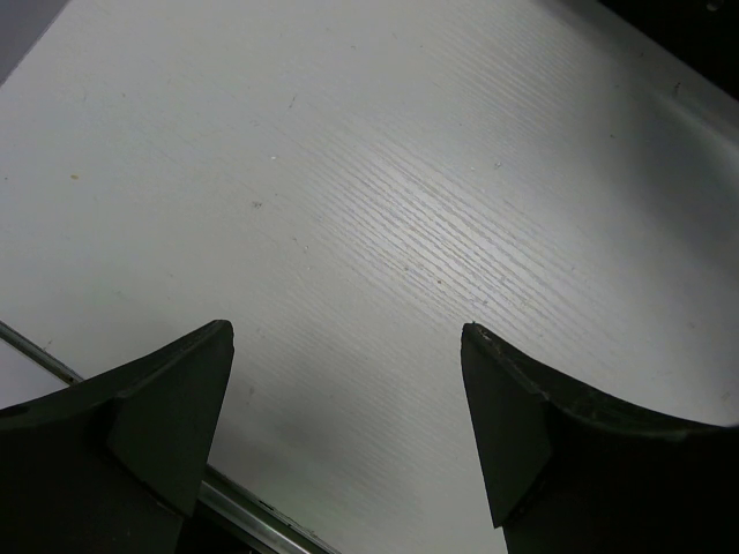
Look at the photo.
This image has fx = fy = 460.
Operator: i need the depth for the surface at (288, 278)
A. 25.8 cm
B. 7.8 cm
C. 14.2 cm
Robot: A.
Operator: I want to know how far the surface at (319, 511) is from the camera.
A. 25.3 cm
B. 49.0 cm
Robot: A.
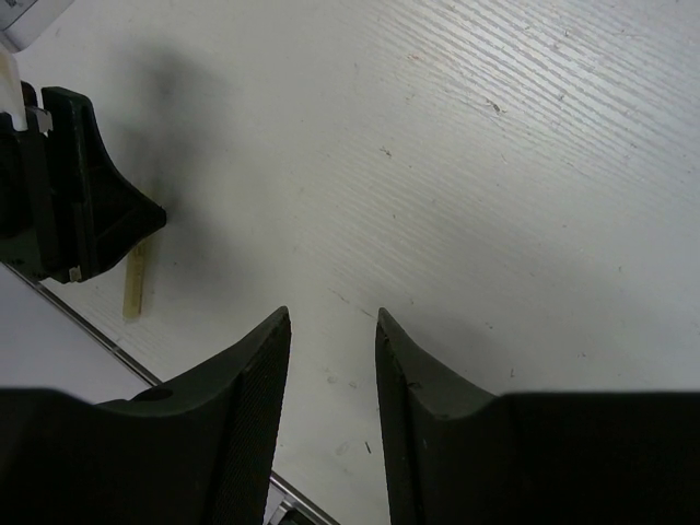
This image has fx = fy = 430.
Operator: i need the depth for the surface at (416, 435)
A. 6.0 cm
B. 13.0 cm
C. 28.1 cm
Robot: A.
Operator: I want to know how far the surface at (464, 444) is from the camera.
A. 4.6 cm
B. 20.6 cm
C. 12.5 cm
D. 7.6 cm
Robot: A.
